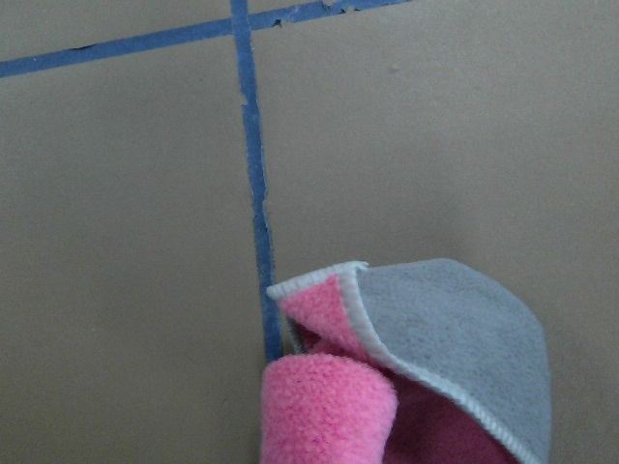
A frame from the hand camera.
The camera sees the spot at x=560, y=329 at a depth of 0.22 m.
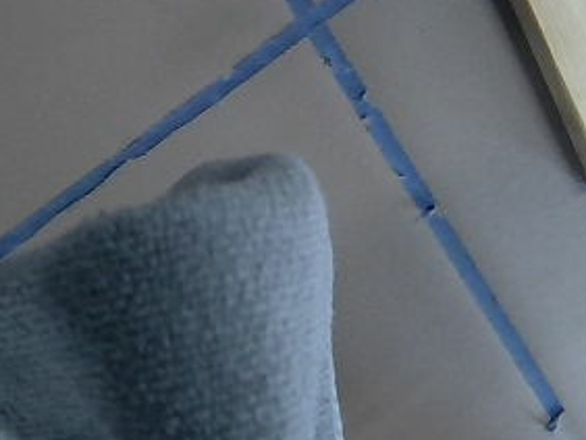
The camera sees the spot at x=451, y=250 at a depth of 0.52 m.
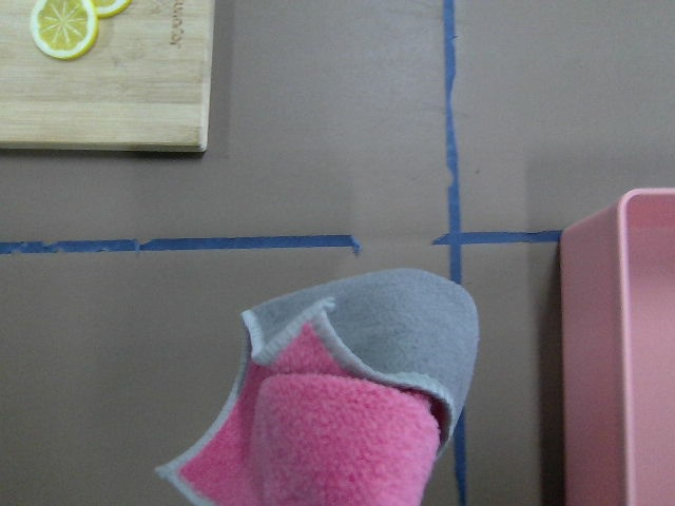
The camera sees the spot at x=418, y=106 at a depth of 0.43 m.
